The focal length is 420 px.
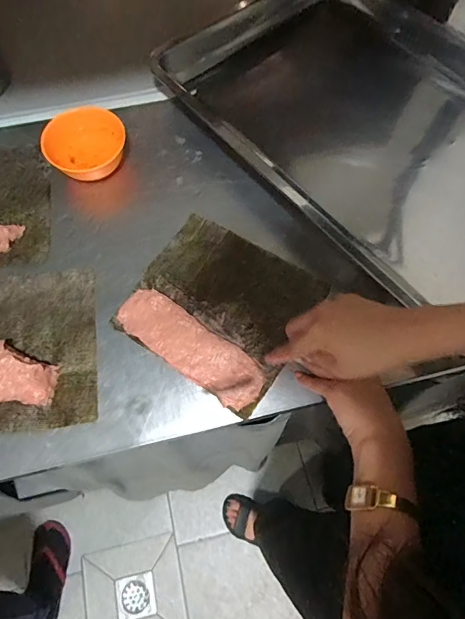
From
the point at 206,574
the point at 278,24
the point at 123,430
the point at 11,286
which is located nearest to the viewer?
the point at 123,430

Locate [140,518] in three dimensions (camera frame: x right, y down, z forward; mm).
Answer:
(-259, 587, 1168)

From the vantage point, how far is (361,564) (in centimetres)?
29.2

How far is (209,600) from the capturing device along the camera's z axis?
110.3 cm

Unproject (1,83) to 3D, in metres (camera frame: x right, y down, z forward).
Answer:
(-0.350, -0.342, 0.630)

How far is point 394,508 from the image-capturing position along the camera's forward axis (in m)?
0.323

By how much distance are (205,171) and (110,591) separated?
43.70 inches

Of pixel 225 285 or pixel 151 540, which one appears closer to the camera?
pixel 225 285

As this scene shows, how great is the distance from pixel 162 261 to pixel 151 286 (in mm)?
37

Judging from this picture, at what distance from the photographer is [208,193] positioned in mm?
563

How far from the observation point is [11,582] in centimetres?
103.3

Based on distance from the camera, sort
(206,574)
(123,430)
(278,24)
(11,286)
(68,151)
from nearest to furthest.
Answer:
(123,430)
(11,286)
(68,151)
(278,24)
(206,574)

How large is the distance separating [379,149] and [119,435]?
1.691ft

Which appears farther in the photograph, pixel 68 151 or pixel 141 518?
pixel 141 518

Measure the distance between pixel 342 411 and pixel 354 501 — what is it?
0.267ft

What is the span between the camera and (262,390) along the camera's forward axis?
46.6 centimetres

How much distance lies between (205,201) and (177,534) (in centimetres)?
98.2

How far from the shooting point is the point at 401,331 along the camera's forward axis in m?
0.338

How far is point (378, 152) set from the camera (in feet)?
1.946

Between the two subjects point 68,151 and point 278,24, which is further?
point 278,24

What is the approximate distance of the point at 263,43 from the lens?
66.0cm

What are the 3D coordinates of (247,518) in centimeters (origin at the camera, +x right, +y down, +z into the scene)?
(4.1, 56.8, 113.0)

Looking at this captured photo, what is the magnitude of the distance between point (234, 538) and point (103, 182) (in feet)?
3.233
